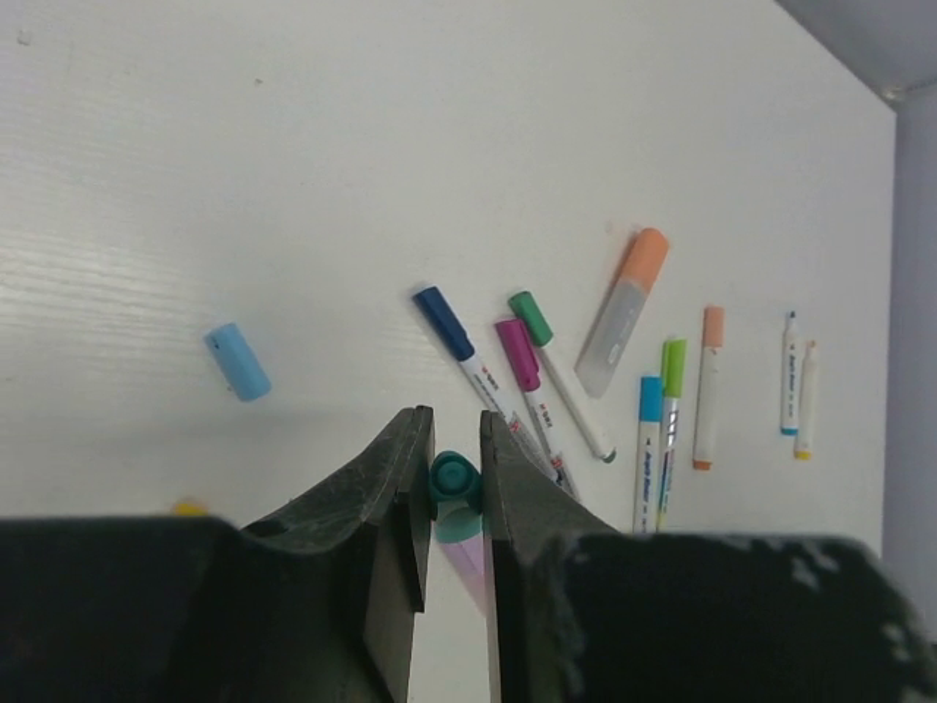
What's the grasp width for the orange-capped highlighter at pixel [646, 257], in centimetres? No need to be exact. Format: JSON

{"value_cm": 2}

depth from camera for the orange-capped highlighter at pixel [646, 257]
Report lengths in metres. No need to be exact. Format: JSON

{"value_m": 0.36}

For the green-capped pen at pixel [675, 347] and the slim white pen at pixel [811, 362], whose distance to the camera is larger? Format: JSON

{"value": "slim white pen"}

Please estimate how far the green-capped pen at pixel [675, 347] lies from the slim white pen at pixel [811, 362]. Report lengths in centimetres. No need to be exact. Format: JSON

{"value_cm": 23}

